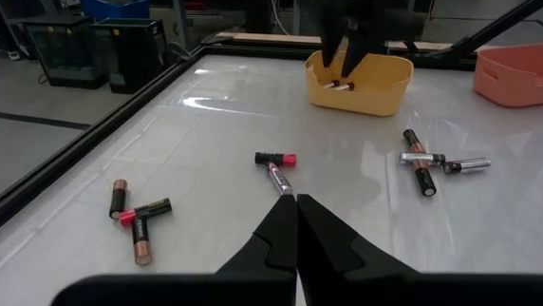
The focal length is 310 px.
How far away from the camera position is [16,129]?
2.004 m

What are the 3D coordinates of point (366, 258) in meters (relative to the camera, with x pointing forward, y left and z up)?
(0.062, -0.019, -0.021)

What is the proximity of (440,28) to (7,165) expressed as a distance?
3.968 m

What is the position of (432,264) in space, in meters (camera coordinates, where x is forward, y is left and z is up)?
(0.260, -0.136, -0.094)

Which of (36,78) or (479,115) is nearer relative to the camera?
(479,115)

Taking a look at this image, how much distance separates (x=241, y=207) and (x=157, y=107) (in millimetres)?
267

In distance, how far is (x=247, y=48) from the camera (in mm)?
684

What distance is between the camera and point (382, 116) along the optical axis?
46.0 centimetres

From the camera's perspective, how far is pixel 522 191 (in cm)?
33.0

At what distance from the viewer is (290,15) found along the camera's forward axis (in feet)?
10.702

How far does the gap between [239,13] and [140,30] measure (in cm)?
126.4

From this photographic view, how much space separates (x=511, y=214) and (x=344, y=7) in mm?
285

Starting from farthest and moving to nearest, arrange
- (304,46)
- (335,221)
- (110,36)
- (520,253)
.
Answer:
1. (110,36)
2. (304,46)
3. (520,253)
4. (335,221)

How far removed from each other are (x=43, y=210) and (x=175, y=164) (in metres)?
0.142

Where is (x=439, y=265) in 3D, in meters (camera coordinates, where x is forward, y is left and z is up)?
(0.259, -0.141, -0.095)

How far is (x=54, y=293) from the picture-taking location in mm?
239

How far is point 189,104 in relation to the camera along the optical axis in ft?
1.637

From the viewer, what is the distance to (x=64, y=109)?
87.61 inches

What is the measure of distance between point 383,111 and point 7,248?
0.466m

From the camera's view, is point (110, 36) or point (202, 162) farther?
point (110, 36)

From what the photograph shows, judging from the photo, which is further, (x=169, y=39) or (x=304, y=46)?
(x=169, y=39)

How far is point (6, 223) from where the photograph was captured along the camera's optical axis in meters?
0.297

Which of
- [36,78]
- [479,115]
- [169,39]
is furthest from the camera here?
[169,39]
